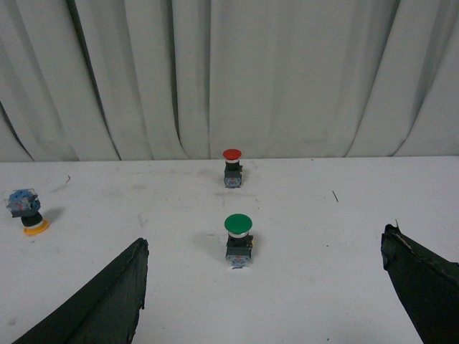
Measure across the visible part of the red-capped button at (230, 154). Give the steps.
Physical size ≈ 3.5 cm
Edge pixels: (223, 154), (241, 154)
Size in pixels = 241 − 223 = 18 px
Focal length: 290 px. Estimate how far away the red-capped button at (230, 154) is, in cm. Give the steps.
Depth = focal length × physical size ÷ size in pixels = 290 × 3.5 ÷ 18 = 56.4 cm
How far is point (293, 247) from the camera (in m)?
0.45
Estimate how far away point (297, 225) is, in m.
0.49
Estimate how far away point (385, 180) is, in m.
0.60
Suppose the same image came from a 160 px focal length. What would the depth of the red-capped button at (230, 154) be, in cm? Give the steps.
Depth = focal length × physical size ÷ size in pixels = 160 × 3.5 ÷ 18 = 31.1 cm
